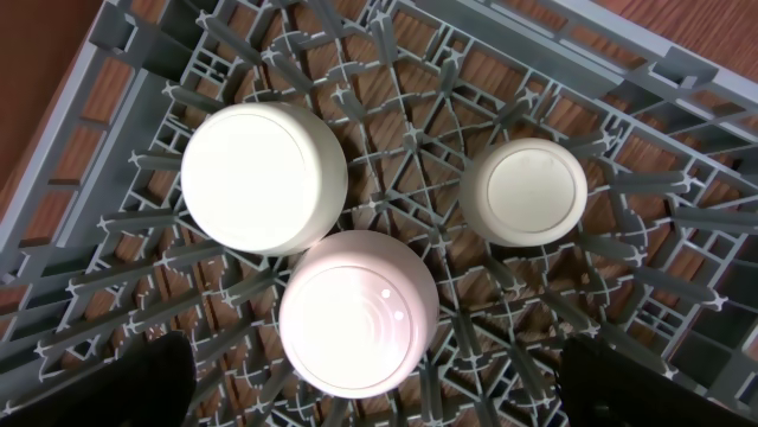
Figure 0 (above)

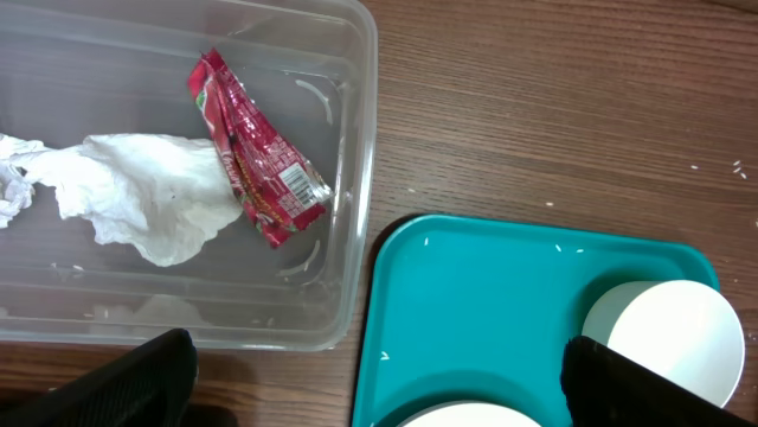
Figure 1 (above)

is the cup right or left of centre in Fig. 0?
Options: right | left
left

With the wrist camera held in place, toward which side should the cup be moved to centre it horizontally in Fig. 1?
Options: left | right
left

